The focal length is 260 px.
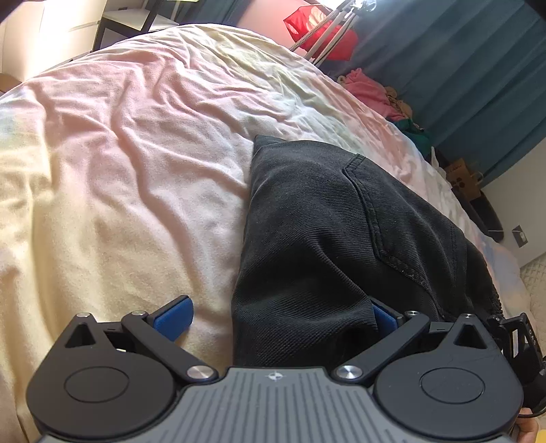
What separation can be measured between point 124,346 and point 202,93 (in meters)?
0.32

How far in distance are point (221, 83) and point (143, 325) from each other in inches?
15.46

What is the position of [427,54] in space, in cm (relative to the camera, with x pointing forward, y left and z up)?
(120.7, -103.0, 128.5)

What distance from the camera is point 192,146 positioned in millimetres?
251

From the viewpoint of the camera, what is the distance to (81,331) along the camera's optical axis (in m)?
0.07

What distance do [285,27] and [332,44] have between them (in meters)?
0.74

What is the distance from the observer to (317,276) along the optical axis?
0.14 m

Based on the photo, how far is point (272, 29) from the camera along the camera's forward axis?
54.44 inches

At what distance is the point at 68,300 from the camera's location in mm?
120

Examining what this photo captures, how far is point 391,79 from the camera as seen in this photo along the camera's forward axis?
1.45m

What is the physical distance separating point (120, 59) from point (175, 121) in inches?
6.98

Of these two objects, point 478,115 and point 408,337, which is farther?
point 478,115

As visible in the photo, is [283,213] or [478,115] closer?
[283,213]

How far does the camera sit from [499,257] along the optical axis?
94.0 cm

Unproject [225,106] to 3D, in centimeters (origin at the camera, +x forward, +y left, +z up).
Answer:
(30.9, 7.0, 17.9)

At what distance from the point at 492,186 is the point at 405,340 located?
2.58 meters

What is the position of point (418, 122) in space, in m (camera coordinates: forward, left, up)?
(1.616, -1.071, 0.899)

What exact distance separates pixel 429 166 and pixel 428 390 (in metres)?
0.94

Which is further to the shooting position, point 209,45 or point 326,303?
point 209,45

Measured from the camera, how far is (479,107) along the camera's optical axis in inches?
51.30

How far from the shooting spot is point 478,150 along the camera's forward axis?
1582 millimetres

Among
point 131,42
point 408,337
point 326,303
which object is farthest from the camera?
point 131,42

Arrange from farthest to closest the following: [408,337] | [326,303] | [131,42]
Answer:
[131,42] > [326,303] > [408,337]
